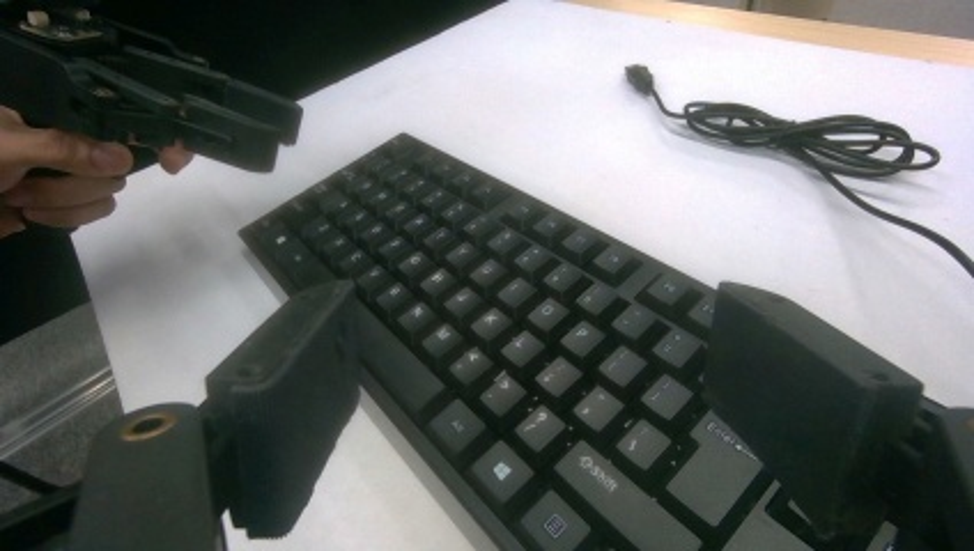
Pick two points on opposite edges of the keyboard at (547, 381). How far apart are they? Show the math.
True size ≈ 12.3 cm
Opposite edges: (437, 473), (678, 274)
Apparent size = √((678 - 437)² + (473 - 274)²) = 313 px
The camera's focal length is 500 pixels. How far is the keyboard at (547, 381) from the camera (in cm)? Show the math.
Distance = focal length × true size / apparent size = 500 × 12.3 / 313 = 19.6 cm
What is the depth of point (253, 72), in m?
0.486
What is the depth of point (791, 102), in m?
0.325
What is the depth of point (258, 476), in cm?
6.8
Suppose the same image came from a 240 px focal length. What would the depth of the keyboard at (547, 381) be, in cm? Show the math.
Distance = focal length × true size / apparent size = 240 × 12.3 / 313 = 9.4 cm
